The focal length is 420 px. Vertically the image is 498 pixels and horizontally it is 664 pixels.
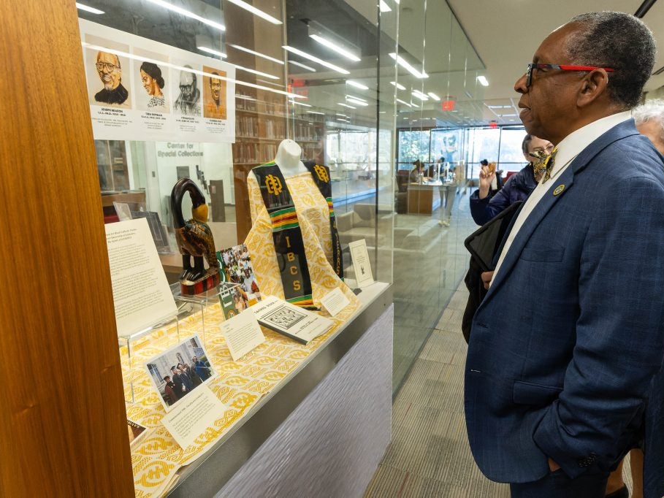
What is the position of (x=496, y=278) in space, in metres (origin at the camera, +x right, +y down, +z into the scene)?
(0.41, 0.07, 1.03)

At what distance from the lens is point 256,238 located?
1533mm

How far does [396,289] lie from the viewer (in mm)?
3020

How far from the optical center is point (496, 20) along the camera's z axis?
459 cm

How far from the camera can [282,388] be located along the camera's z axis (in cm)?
114

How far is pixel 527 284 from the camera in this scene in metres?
0.95

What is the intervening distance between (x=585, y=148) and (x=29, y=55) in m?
1.01

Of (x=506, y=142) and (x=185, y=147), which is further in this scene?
(x=506, y=142)

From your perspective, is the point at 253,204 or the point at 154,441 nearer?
the point at 154,441

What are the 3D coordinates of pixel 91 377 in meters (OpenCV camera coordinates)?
(-0.30, 0.16, 0.54)

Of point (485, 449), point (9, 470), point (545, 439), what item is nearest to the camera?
point (9, 470)

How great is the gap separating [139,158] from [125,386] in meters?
0.65

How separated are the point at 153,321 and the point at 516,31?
5.61 metres

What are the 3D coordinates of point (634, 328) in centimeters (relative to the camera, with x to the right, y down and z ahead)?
(58, 15, 79)

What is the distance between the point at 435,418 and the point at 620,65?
221 cm

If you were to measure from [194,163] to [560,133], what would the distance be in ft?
3.66

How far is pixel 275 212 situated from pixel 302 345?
1.60 feet

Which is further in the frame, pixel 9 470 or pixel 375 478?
pixel 375 478

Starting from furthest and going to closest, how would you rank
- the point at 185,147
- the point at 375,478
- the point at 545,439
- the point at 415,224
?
the point at 415,224, the point at 375,478, the point at 185,147, the point at 545,439

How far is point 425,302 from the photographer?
371cm

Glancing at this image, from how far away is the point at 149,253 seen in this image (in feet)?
3.43

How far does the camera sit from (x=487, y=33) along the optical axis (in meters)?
5.12

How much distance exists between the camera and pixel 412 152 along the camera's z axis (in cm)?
308
